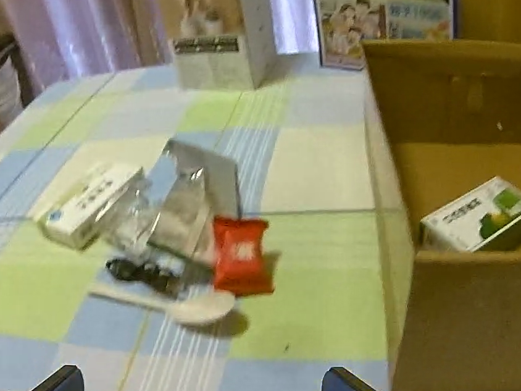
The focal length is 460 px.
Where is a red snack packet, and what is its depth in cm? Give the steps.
Position in the image: (240, 272)
Edge pixels: (242, 219), (243, 294)
Apparent size = √((243 − 242)² + (294 − 219)²) = 75 px
True size ≈ 6.1 cm
Depth = focal length × true size ÷ apparent size = 460 × 6.1 ÷ 75 = 37.4 cm
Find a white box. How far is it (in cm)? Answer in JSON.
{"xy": [216, 12], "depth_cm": 57.7}
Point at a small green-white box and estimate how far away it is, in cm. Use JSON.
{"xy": [494, 216], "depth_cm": 32.9}
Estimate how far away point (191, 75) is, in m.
0.666
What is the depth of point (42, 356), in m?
0.368
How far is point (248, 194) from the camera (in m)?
0.468
